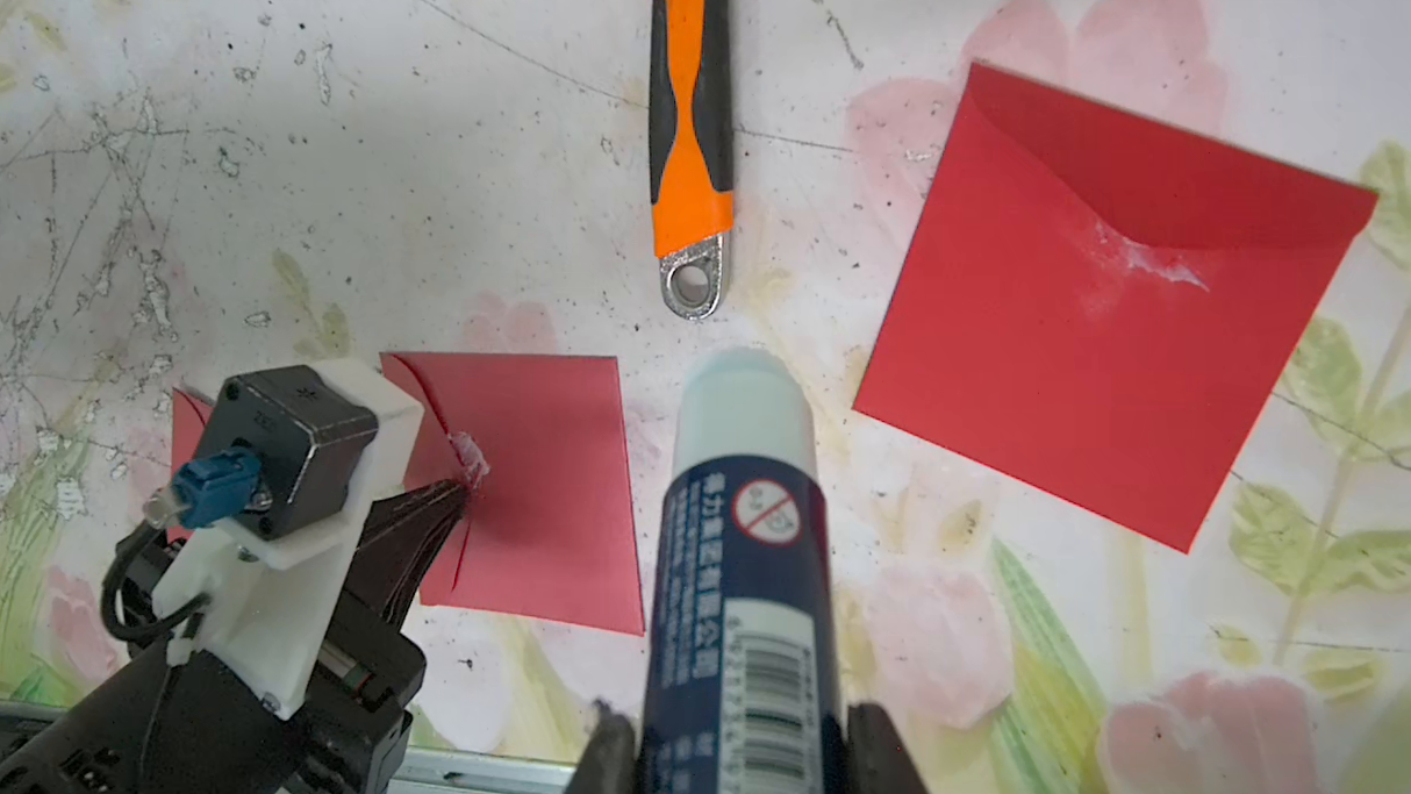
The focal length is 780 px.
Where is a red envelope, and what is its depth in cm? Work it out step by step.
Pixel: (1123, 260)
Endpoints: (1049, 491), (1176, 128)
Apparent size = sqrt((1176 - 1049)**2 + (491 - 128)**2) = 385 px
Real size ~ 10.9 cm
Depth = focal length * real size / apparent size = 780 * 10.9 / 385 = 22.1 cm
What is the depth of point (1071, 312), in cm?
23.7
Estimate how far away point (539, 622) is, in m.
0.33
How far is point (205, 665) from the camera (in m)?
0.22
